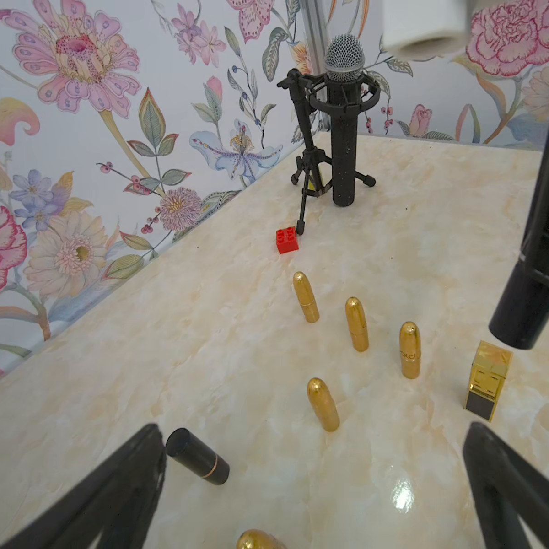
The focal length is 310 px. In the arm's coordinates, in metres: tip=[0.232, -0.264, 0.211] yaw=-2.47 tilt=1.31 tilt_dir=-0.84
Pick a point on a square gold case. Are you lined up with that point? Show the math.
Square gold case: at (486, 380)
Where the gripper would land if it went straight down: below the image
Gap right in the image ≈ 0.102 m
Gap up in the image ≈ 0.085 m
Image right, in the arm's axes = (cos(yaw), sin(yaw)) = (cos(-2.47), sin(-2.47)) = (-0.783, -0.622)
Image up, in the arm's axes = (-sin(yaw), cos(yaw)) = (0.622, -0.783)
Move = gap right × image right + gap up × image up = 0.102 × (-0.783, -0.622) + 0.085 × (0.622, -0.783) = (-0.027, -0.130) m
New position = tip + move = (0.232, -0.264) + (-0.027, -0.130) = (0.205, -0.394) m
Length of the move = √((-0.027)² + (-0.130)²) = 0.133 m
Lined up (within 0.02 m)? 0.133 ≥ 0.02, so no
